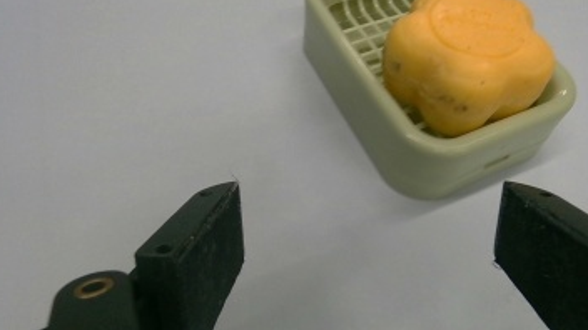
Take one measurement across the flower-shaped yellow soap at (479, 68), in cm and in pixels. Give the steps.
Real span ≈ 6.0 cm
Edge pixels: (410, 10), (526, 107)
Span in pixels = √((526 − 410)² + (107 − 10)²) = 151 px
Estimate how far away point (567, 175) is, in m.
0.166
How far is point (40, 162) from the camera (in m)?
0.160
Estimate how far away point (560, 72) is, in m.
0.153
